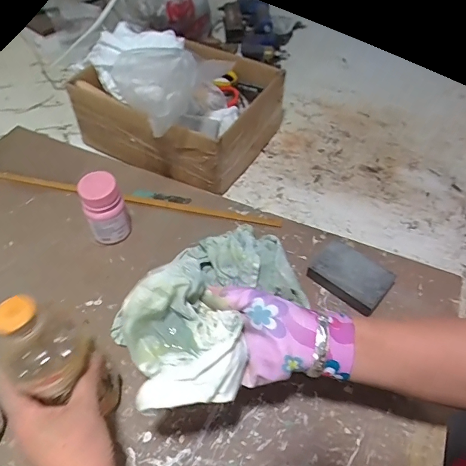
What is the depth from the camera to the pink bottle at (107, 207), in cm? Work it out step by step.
Opposite edges: (90, 172), (118, 242)
Actual size parallel to the image plane: about 10.8 cm
Size in pixels = sqrt((118 - 90)^2 + (242 - 172)^2) = 75 px
Focal length: about 390 px
Distance from the camera = focal length * actual size / size in pixels = 390 * 10.8 / 75 = 56.2 cm
